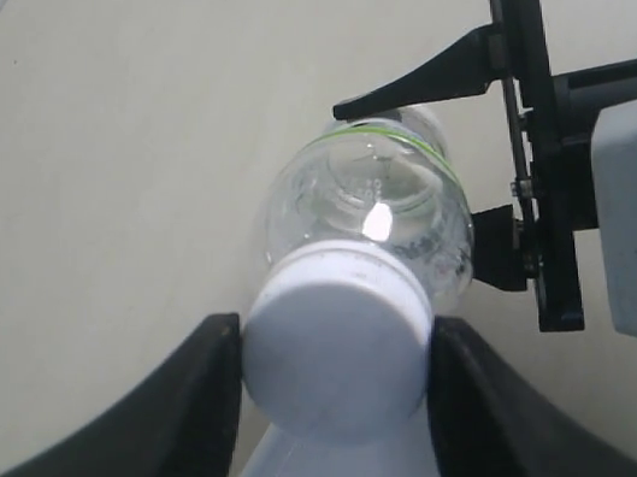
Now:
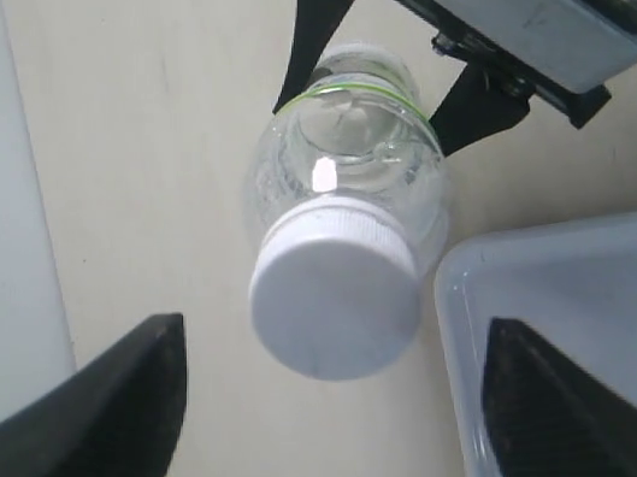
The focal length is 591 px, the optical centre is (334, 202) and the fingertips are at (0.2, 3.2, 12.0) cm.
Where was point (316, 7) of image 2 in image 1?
[455, 71]
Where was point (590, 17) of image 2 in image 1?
out of view
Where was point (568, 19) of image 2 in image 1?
out of view
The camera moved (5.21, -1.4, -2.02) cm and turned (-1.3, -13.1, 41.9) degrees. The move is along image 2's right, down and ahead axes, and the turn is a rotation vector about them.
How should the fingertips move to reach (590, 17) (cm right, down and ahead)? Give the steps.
In image 1: out of view, so can't triangulate
Depth by eye ≈ 16.0 cm
Right of the camera ≈ 6.8 cm
Down from the camera ≈ -4.9 cm
Offset = (right, down, depth) - fingertips = (6.8, -4.9, 16.0) - (0.2, 3.2, 12.0) = (6.6, -8.1, 4.0) cm
Between the fingers? no
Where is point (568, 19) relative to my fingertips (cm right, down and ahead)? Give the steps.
In image 1: out of view, so can't triangulate
Depth by eye ≈ 16.2 cm
Right of the camera ≈ 6.3 cm
Down from the camera ≈ -4.9 cm
Offset = (right, down, depth) - fingertips = (6.3, -4.9, 16.2) - (0.2, 3.2, 12.0) = (6.1, -8.1, 4.2) cm
Between the fingers? no
